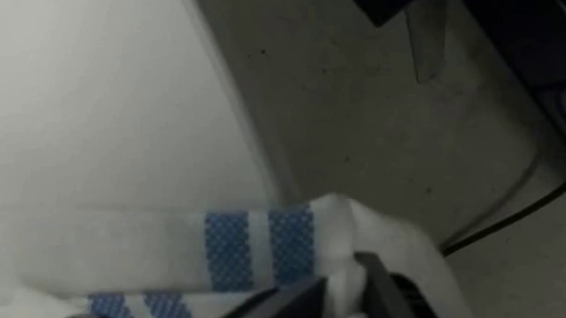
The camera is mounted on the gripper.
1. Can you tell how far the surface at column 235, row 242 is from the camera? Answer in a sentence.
The surface at column 235, row 242 lies at roughly 167 mm from the camera.
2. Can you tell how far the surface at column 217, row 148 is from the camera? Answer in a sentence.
The surface at column 217, row 148 lies at roughly 172 mm from the camera.
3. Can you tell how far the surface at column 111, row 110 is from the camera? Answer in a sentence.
The surface at column 111, row 110 lies at roughly 176 mm from the camera.
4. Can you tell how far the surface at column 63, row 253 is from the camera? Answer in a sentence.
The surface at column 63, row 253 lies at roughly 180 mm from the camera.
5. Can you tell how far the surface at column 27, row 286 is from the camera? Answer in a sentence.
The surface at column 27, row 286 lies at roughly 183 mm from the camera.
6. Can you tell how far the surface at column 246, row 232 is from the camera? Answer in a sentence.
The surface at column 246, row 232 lies at roughly 167 mm from the camera.
